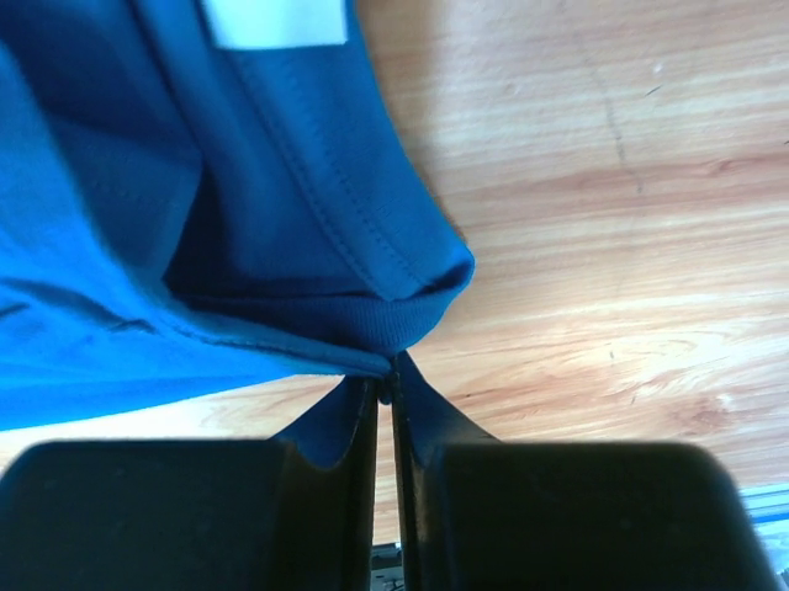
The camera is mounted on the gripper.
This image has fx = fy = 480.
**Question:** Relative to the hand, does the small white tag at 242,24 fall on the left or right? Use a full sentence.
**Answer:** In this image, the small white tag at 242,24 sits on the gripper's left.

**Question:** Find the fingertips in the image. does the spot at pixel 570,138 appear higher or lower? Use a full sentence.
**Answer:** The spot at pixel 570,138 is higher in the image.

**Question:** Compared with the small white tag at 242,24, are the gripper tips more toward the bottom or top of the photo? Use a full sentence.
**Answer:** The gripper tips are closer to the bottom edge than the small white tag at 242,24.

